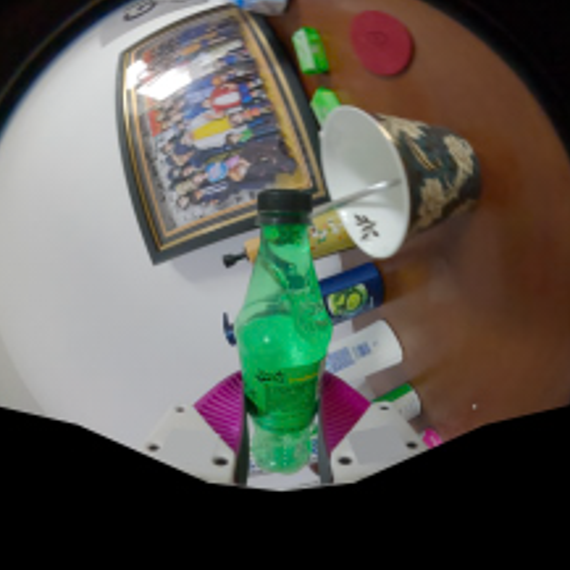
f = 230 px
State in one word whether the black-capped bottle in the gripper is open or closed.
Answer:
Closed
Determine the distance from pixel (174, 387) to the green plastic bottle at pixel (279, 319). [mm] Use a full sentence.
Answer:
The distance from pixel (174, 387) to the green plastic bottle at pixel (279, 319) is 587 mm.
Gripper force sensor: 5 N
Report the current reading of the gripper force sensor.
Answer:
The reading is 5 N.
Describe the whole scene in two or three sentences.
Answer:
A gripper with pink fingers holds a green bottle in front of a brown surface and a white area. Nearby are a patterned cup with something thin sticking out of it, a framed group photo and a red disc. Several bottles, tubes and small green items are lined up beside them.
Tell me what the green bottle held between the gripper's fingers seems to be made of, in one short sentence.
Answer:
It seems to be made of clear green plastic.
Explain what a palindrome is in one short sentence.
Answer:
A palindrome is a word or phrase that reads the same forwards and backwards.
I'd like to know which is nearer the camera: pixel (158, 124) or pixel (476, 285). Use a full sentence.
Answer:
Of pixel (158, 124) and pixel (476, 285), the lower depth value goes to pixel (476, 285).
